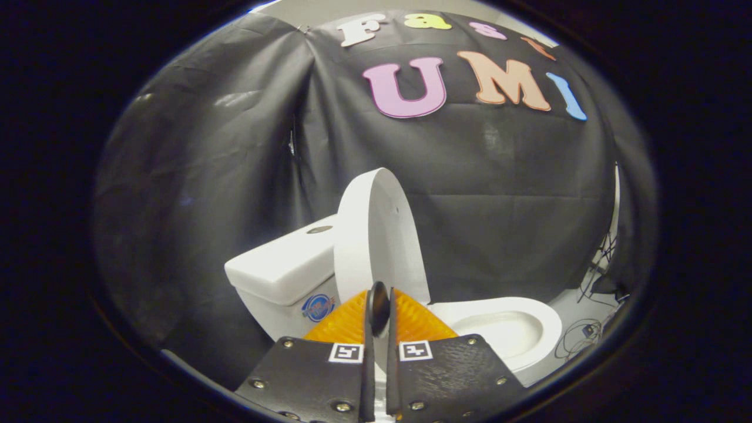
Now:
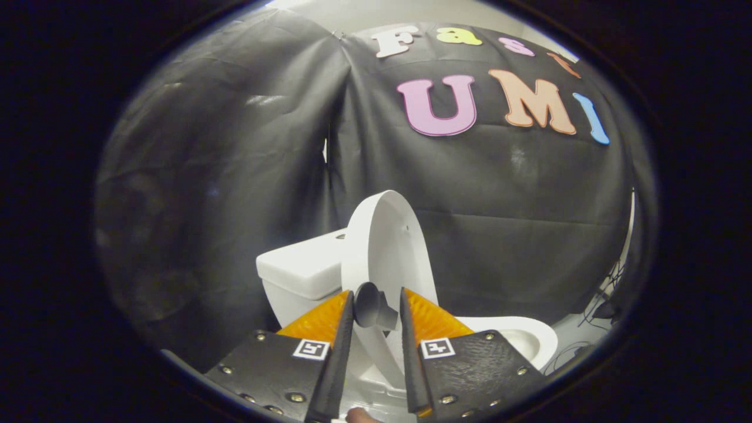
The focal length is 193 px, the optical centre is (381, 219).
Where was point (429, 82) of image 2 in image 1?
[395, 66]
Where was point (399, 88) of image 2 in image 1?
[365, 74]
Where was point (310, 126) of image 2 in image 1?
[273, 119]
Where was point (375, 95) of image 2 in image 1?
[341, 83]
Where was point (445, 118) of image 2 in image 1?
[414, 100]
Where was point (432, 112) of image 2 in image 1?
[400, 95]
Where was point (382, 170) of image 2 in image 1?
[352, 157]
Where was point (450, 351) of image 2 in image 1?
[427, 355]
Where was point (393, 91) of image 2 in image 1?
[359, 78]
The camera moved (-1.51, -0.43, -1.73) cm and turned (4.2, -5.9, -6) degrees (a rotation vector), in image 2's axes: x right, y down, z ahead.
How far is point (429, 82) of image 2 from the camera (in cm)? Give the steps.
Same point in image 1: (395, 66)
Lens distortion: too large to triangulate
Depth ≈ 62.8 cm
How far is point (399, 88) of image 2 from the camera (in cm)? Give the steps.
Same point in image 1: (365, 74)
Lens distortion: too large to triangulate
Depth ≈ 69.8 cm
